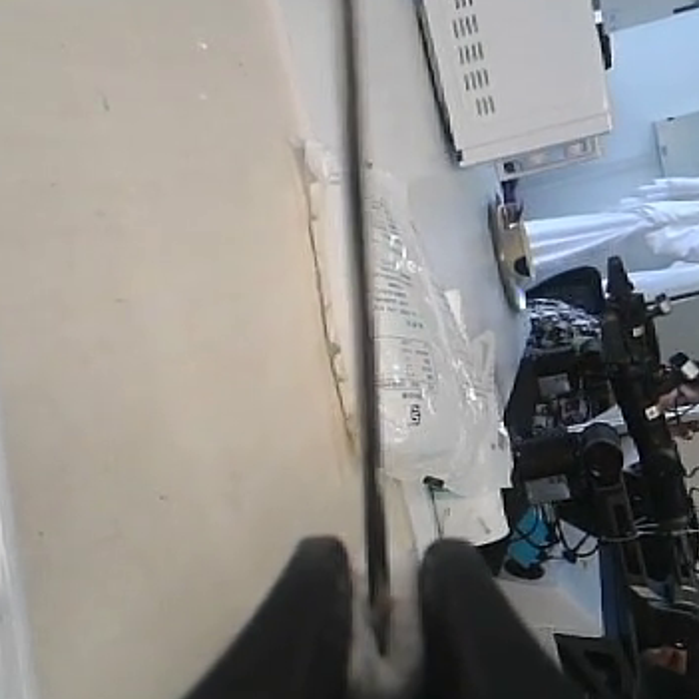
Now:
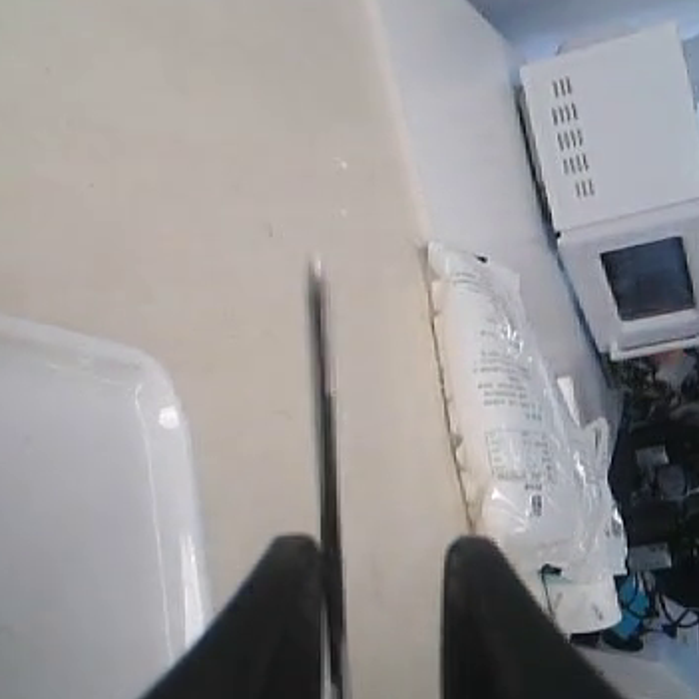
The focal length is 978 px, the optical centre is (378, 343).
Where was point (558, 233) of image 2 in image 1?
[460, 153]
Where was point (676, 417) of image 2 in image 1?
[577, 345]
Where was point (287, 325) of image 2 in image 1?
[127, 208]
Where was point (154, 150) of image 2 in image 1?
out of view
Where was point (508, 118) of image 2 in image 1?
[408, 30]
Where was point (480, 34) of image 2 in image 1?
out of view
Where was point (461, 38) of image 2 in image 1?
out of view
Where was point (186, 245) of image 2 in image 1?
out of view
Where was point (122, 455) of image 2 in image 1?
out of view
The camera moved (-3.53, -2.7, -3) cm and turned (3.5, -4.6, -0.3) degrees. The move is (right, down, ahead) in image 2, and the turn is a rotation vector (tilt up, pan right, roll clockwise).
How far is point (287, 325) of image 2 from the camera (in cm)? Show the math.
Same point in image 1: (127, 208)
Lens distortion: small
Without the rotation = (127, 208) rotated by (-3.5, 4.6, 0.3) degrees = (211, 269)
Shift in x = 211 - 287 = -76 px
Pixels from centre = 211 - 378 = -167 px
Depth = (focal length · move right - pixels from centre · move ahead) / shift = (978 · (-3.53) - (-167) · (-3)) / (-76) = (-3452.34 - 501) / (-76) = -3953.34 / (-76) = 52.0 cm
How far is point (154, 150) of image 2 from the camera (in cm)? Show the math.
Same point in image 1: out of view, so can't triangulate
Estimated depth ≈ 43.3 cm
